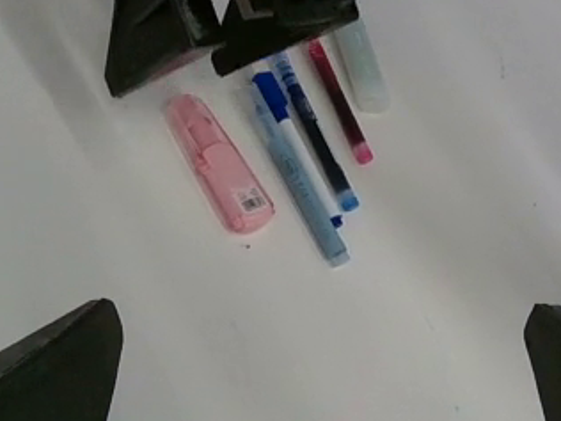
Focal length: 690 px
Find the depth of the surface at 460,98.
Approximately 508 mm

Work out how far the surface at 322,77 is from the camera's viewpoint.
Approximately 446 mm

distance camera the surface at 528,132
Approximately 527 mm

